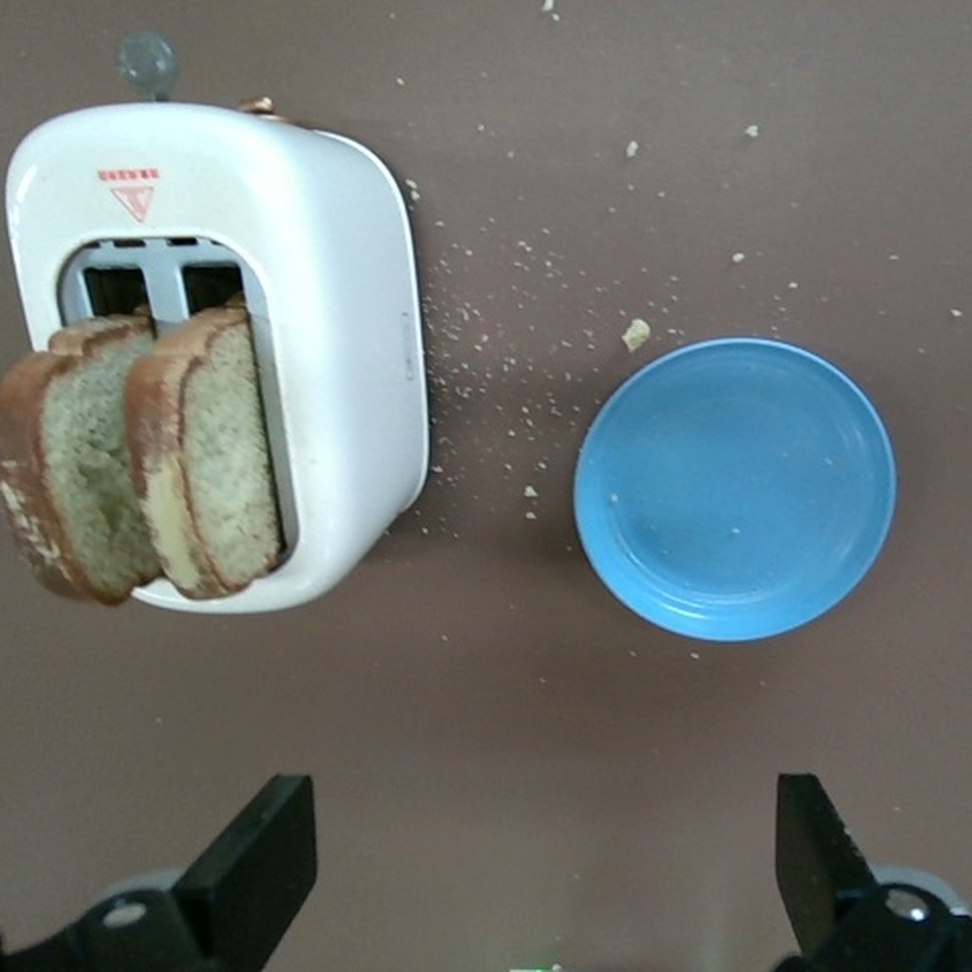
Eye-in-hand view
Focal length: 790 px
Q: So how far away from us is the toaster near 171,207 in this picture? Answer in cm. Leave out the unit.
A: 31.0
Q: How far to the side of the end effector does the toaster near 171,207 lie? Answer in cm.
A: 16.0 left
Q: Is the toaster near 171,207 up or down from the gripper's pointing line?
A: up
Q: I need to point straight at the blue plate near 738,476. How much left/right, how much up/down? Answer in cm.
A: 9.9 right; 4.4 up
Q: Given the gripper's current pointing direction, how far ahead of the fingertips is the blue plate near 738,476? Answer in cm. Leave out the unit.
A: 34.4
